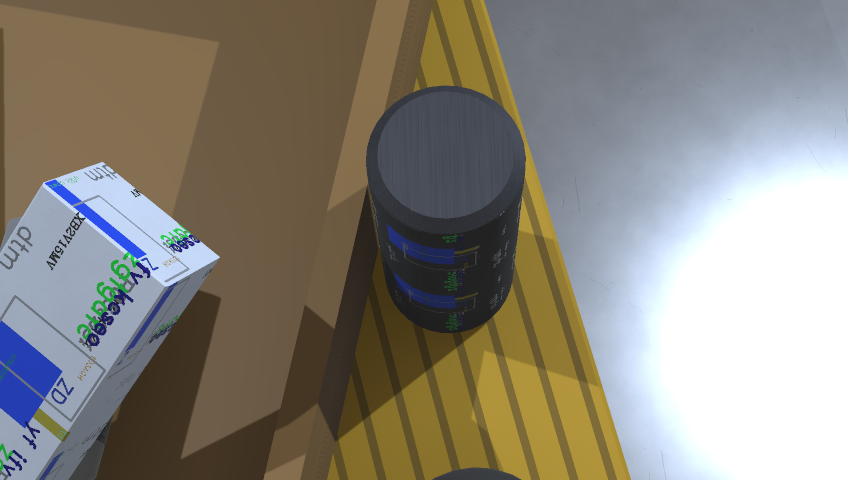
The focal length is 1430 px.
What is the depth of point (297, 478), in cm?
49.8
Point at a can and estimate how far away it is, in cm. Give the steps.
Location: (447, 205)
Edge pixels: (373, 209), (520, 209)
Size in the image = 520 - 373 = 147 px
Actual size ≈ 5.0 cm
Depth = focal length * actual size / size in the image = 1430 * 5.0 / 147 = 48.6 cm
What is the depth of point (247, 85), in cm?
62.5
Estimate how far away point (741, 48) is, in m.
1.419
